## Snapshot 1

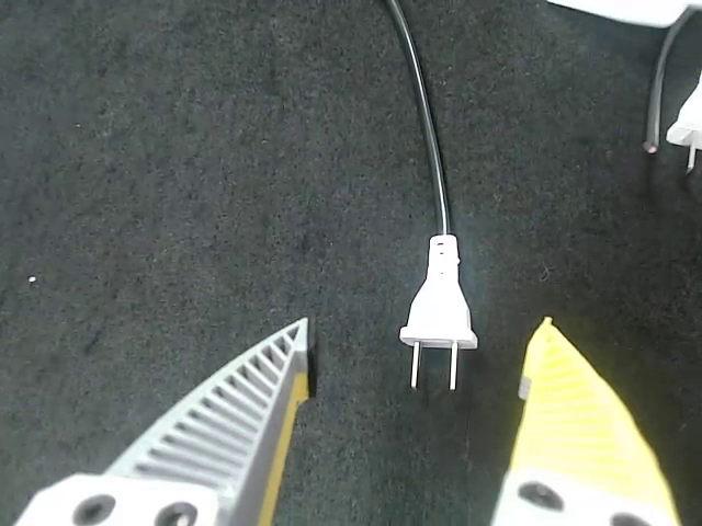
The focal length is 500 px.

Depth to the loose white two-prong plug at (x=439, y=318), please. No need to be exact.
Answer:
165 millimetres
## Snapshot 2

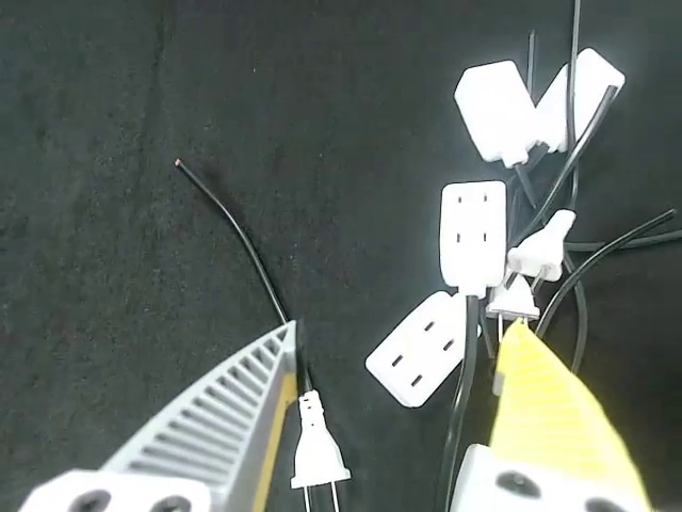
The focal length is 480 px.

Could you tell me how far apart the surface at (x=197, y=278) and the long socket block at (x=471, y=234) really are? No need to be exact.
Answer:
132 millimetres
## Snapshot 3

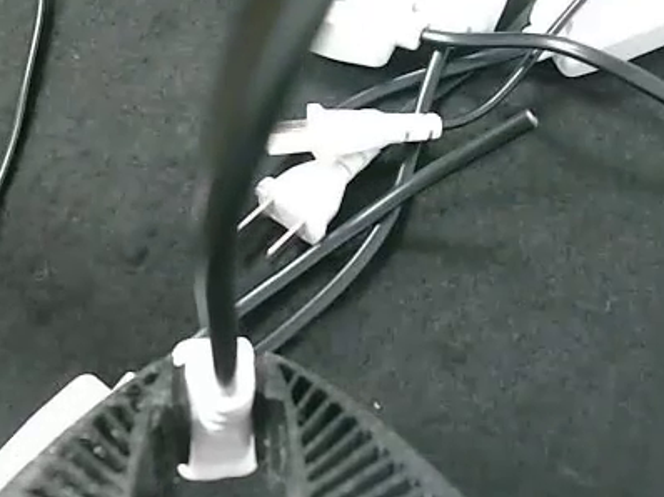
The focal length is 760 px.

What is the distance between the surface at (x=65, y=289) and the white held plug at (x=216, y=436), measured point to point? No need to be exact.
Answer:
111 millimetres
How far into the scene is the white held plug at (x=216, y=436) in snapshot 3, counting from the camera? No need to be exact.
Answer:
121 millimetres
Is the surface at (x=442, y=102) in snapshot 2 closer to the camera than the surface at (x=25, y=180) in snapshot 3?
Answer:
no
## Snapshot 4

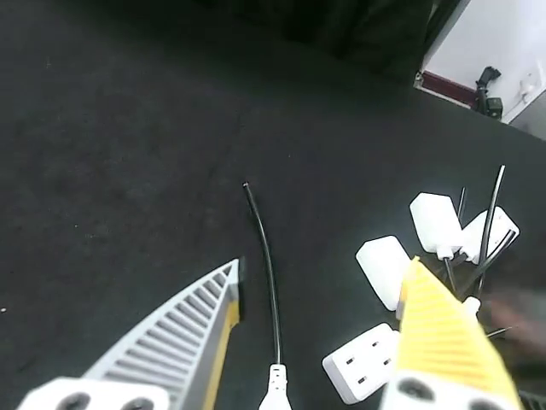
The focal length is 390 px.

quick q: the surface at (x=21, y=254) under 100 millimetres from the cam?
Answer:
no
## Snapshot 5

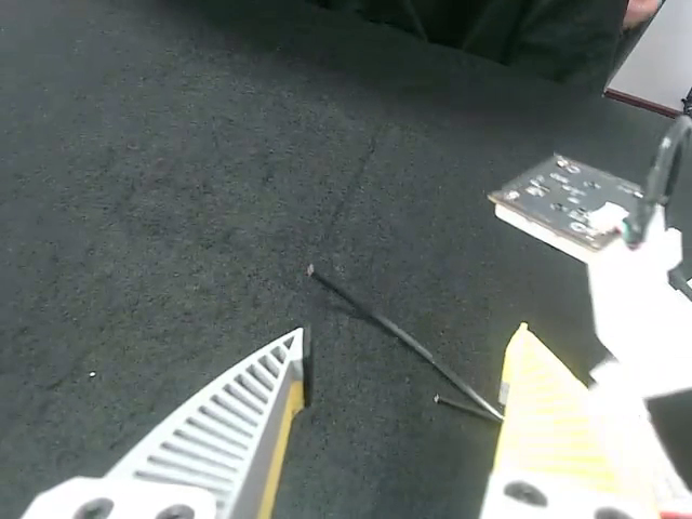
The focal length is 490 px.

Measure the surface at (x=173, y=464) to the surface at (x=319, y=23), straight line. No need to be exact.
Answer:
371 millimetres
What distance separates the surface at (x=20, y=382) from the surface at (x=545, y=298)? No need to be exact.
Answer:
268 millimetres
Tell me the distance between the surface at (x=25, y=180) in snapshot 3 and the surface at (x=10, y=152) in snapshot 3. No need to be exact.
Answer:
11 millimetres
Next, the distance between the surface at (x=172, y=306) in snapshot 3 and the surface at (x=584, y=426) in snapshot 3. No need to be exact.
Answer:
115 millimetres
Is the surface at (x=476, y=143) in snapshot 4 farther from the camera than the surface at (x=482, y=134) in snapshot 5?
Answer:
yes
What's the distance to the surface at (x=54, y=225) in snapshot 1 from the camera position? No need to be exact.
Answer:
194 millimetres
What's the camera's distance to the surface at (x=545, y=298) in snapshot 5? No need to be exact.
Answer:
280 millimetres
